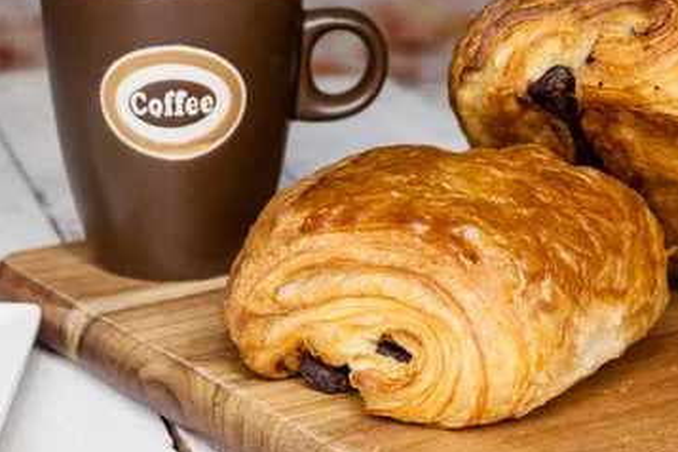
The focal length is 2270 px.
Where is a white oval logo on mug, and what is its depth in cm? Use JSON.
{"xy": [173, 101], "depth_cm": 66.8}
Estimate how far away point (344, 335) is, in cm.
59.2
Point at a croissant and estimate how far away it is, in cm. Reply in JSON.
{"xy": [449, 280], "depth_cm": 57.7}
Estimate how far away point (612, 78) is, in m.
0.623
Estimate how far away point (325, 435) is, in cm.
57.7
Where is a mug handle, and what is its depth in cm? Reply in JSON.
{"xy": [356, 94], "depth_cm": 71.6}
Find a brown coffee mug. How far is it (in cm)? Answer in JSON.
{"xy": [183, 95], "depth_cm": 66.8}
